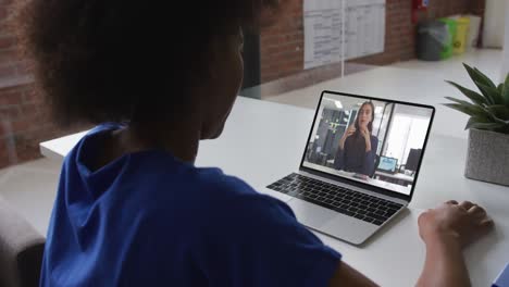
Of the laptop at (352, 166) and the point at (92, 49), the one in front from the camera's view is the point at (92, 49).
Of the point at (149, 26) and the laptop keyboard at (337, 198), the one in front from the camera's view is the point at (149, 26).
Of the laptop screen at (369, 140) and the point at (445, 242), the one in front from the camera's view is the point at (445, 242).
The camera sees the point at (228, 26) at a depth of 1.11m.
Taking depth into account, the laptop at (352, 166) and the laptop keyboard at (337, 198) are 0.10m apart.
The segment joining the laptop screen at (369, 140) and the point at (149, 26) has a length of 0.67m.
